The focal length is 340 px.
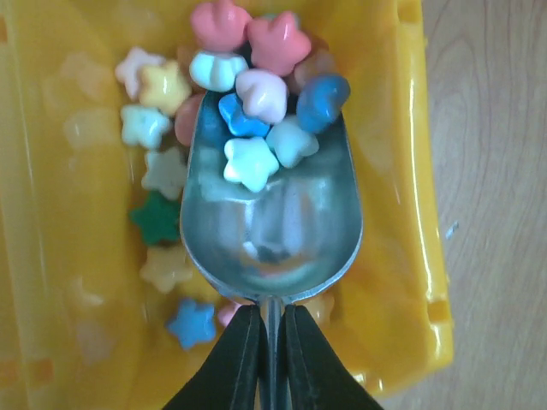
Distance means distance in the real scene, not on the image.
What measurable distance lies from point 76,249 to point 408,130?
0.389 feet

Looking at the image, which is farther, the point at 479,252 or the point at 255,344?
the point at 479,252

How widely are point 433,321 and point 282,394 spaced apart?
51mm

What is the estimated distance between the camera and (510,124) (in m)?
0.18

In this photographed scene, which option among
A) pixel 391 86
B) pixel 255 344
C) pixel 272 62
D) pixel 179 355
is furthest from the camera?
pixel 179 355

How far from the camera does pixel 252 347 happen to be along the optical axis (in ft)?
0.23

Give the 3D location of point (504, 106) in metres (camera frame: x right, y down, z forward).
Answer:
(0.125, -0.053, 0.181)

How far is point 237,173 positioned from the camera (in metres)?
0.12

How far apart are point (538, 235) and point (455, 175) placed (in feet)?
0.19

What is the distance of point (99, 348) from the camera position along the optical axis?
0.13 m

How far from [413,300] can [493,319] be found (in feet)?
0.39

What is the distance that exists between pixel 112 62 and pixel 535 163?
22.3cm

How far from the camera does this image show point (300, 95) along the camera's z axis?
125 millimetres

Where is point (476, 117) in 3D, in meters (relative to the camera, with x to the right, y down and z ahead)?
(0.109, -0.047, 0.180)

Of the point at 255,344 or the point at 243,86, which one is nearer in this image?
the point at 255,344

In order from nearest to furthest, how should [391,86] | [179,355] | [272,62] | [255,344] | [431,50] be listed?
[255,344], [391,86], [272,62], [179,355], [431,50]

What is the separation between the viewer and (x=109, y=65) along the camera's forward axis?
0.15m

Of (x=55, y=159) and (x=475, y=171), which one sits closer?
(x=55, y=159)

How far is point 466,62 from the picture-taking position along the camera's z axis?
17.8 centimetres

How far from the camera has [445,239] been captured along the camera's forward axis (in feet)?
0.59

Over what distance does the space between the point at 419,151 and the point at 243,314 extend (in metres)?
0.07

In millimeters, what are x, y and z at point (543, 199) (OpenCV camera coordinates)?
(149, -3, 185)

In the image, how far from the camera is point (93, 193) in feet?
0.43
